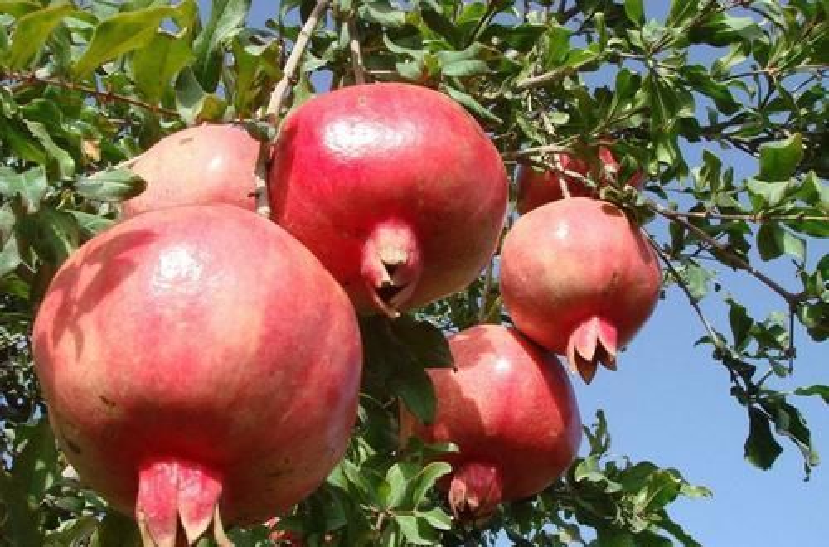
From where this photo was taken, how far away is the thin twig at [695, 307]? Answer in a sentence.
I'd estimate 1.05 metres.
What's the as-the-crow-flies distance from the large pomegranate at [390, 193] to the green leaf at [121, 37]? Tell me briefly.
Roughly 0.12 metres.
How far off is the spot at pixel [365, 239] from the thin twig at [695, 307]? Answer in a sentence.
They're about 0.41 metres apart.
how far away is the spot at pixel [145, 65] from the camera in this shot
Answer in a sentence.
It's roughly 0.73 metres from the lens.
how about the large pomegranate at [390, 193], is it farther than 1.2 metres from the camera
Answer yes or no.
No
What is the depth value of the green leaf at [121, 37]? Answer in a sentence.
That's 0.69 metres.
